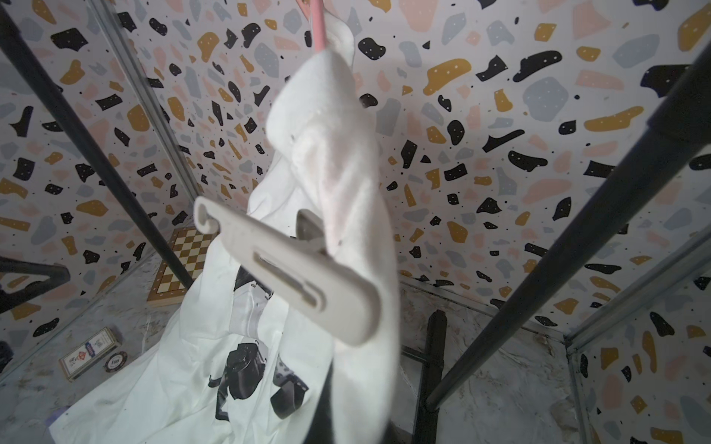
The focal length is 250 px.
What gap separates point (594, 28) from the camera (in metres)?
0.318

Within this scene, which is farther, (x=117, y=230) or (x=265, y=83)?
(x=117, y=230)

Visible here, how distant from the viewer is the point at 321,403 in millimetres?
69

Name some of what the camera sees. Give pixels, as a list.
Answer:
- chessboard (183, 261)
- whitish clothespin (293, 277)

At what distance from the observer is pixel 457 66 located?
1.303ft

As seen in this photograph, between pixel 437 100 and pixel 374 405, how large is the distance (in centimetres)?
46.3

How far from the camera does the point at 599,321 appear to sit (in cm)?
54.1

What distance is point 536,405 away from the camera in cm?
51.2

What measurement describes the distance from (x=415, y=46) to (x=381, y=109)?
0.111 m

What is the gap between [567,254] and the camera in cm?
16.9

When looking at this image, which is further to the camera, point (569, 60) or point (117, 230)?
point (117, 230)

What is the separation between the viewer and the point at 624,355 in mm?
501

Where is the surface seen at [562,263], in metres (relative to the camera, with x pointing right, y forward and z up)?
(0.140, 0.173, -0.026)

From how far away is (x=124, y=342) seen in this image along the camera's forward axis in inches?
22.50

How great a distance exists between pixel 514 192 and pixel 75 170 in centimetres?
99.2

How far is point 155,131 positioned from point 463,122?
0.841 m

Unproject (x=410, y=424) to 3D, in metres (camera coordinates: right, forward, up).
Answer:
(0.104, 0.482, -0.359)
